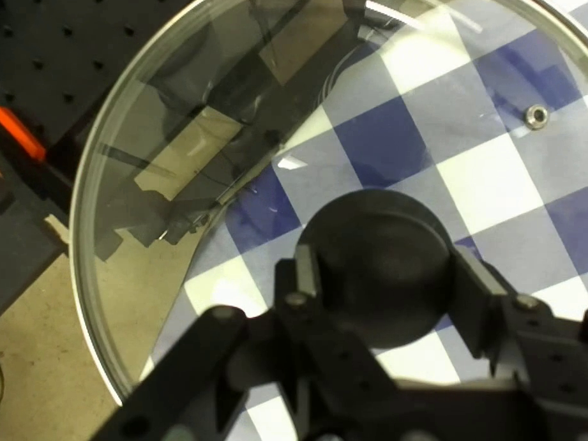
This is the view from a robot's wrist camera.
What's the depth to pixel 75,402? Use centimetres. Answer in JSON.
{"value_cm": 127.6}
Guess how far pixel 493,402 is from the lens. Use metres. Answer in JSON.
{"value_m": 0.093}
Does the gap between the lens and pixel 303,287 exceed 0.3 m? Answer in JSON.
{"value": false}
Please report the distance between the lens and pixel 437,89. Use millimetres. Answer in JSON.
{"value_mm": 251}
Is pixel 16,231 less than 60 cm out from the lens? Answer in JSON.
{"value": true}
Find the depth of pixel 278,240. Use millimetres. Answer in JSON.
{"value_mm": 273}
